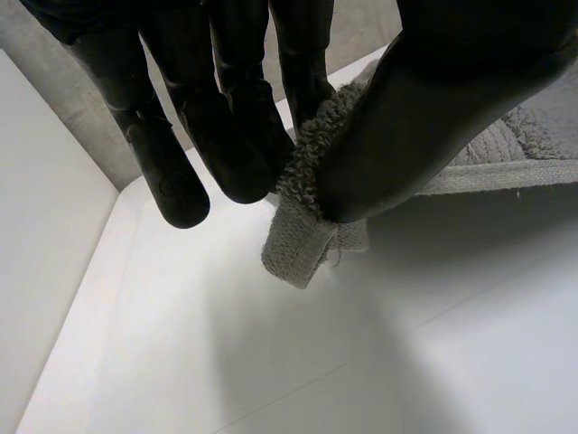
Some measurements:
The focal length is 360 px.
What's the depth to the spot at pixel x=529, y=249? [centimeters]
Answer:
approximately 18.1 cm
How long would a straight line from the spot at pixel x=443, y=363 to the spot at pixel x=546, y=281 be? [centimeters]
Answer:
approximately 6.3 cm
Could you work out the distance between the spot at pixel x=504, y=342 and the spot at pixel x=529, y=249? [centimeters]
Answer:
approximately 5.9 cm
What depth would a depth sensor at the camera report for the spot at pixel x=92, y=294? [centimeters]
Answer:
approximately 35.9 cm
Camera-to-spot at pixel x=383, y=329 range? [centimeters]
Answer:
approximately 18.0 cm
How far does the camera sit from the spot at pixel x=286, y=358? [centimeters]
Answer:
approximately 19.2 cm
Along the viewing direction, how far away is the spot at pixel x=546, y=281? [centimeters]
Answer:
approximately 16.3 cm
